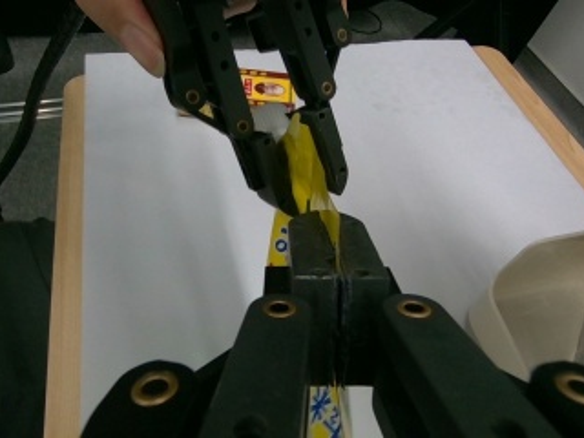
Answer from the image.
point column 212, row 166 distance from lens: 15.2 in.
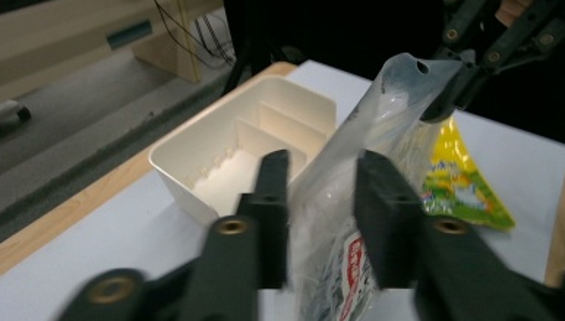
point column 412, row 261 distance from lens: 3.0 in.
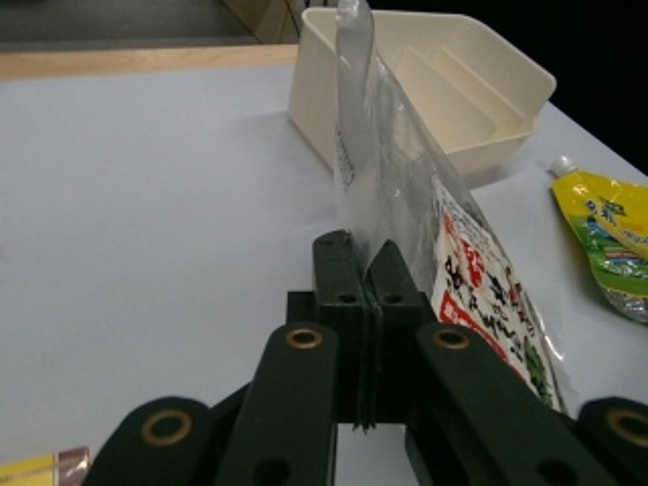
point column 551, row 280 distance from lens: 14.5 in.
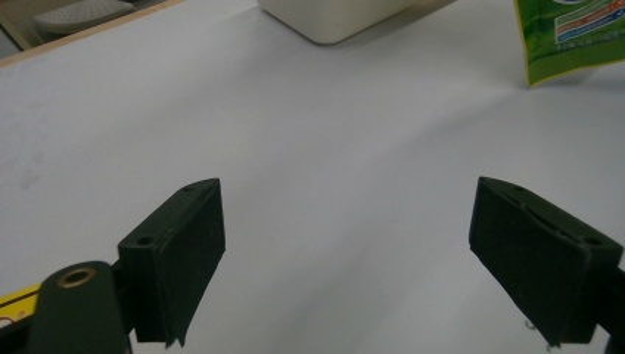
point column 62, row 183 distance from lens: 8.5 in.
